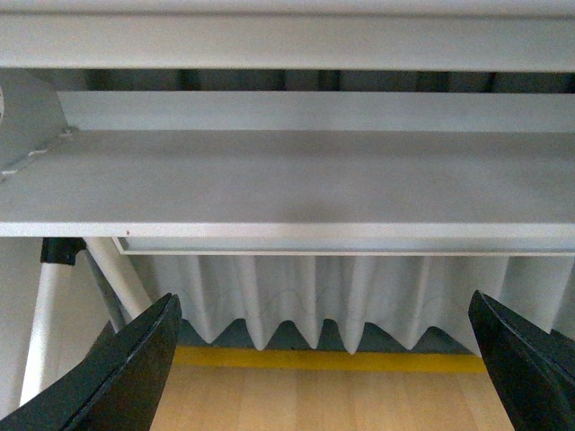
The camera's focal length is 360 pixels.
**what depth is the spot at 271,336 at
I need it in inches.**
33.3

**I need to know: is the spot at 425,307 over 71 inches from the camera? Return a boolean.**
False

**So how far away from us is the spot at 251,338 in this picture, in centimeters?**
85.8

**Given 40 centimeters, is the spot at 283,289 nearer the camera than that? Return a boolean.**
False

